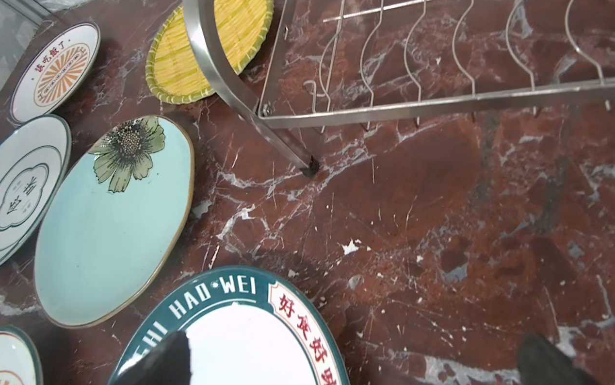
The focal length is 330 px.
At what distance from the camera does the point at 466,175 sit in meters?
0.224

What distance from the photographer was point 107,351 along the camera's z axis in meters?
0.325

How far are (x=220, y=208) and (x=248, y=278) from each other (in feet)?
0.284

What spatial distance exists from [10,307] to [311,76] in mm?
399

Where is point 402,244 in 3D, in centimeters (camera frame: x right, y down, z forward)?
(6.9, 3.5, 23.1)

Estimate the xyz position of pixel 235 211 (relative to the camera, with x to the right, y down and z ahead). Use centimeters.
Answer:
(-6.3, 1.5, 31.2)

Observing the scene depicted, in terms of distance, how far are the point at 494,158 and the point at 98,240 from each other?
0.383 meters

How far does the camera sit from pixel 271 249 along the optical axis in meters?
0.281

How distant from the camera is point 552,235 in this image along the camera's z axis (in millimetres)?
188

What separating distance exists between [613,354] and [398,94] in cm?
21.0

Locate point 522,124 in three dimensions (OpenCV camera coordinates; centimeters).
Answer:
(15.6, -4.6, 21.6)

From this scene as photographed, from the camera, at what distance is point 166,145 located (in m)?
0.370

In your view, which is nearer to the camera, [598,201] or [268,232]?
[598,201]

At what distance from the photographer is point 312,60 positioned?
0.331 metres

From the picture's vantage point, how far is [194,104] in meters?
0.394

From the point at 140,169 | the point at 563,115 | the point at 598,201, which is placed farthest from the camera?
the point at 140,169

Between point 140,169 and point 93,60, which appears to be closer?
point 140,169

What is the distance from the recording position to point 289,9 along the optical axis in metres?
0.245

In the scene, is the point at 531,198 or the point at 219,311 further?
the point at 219,311

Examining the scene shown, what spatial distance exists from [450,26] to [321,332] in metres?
0.255

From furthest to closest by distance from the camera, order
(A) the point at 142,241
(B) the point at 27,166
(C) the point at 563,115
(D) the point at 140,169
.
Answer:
(B) the point at 27,166 > (D) the point at 140,169 > (A) the point at 142,241 > (C) the point at 563,115

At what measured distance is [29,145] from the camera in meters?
0.501

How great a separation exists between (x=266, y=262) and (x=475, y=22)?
262mm
